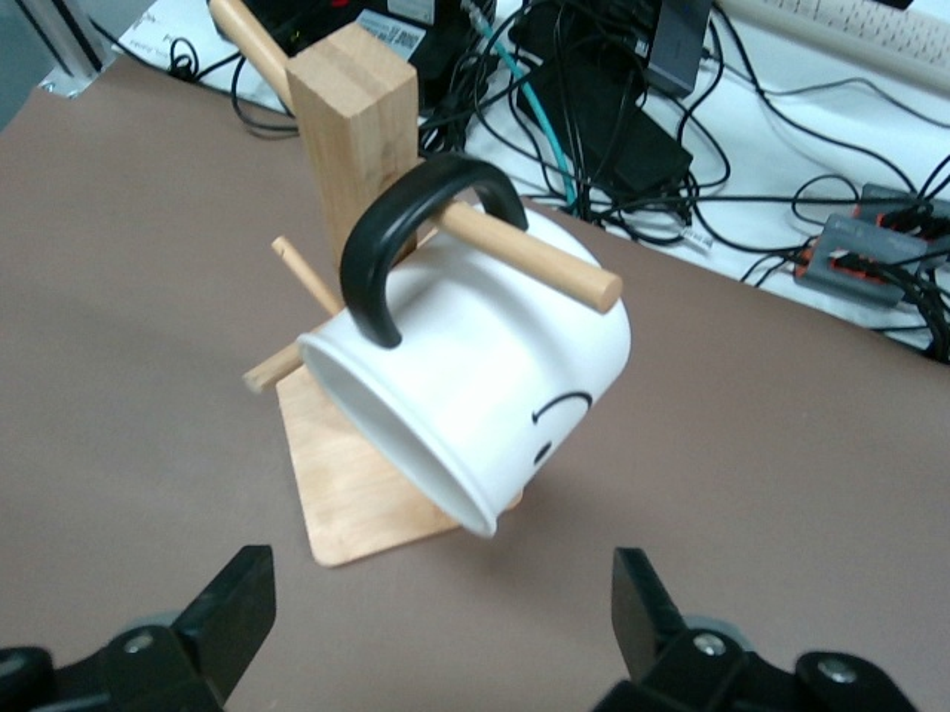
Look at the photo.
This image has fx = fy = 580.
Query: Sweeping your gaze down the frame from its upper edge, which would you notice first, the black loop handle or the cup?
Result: the black loop handle
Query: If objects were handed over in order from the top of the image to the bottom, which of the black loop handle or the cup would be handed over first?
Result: the black loop handle
